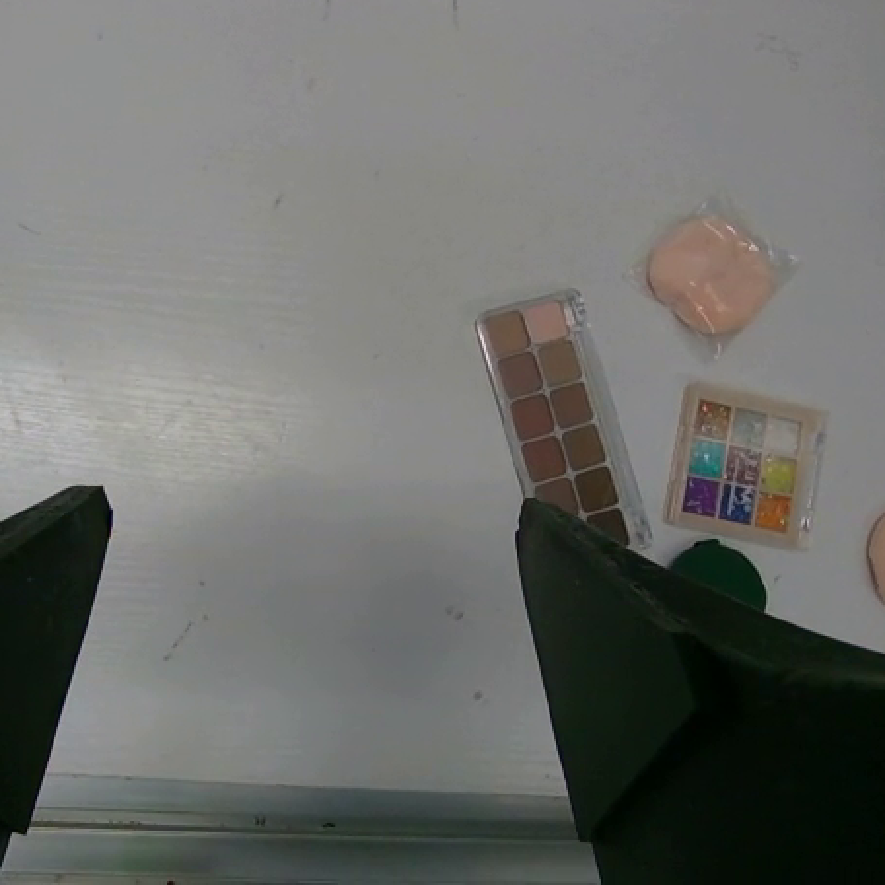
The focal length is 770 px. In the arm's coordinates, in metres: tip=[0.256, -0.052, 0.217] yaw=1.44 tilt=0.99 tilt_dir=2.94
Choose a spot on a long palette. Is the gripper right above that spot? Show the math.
Long palette: at (559, 421)
Where the gripper would land: (273, 507)
Error right in the picture ≈ 0.137 m
Error up in the picture ≈ 0.043 m
Picture right, in the arm's axes = (cos(yaw), sin(yaw)) = (cos(1.44), sin(1.44)) = (0.130, 0.991)
Picture up, in the arm's axes = (-sin(yaw), cos(yaw)) = (-0.991, 0.130)
Move = error right · picture right + error up · picture up = 0.137 · (0.130, 0.991) + 0.043 · (-0.991, 0.130) = (-0.025, 0.141) m
Target = tip + move = (0.256, -0.052) + (-0.025, 0.141) = (0.231, 0.089) m
Distance to move = √((-0.025)² + 0.141²) = 0.143 m
Lined up (within 0.02 m)? 0.143 ≥ 0.02, so no
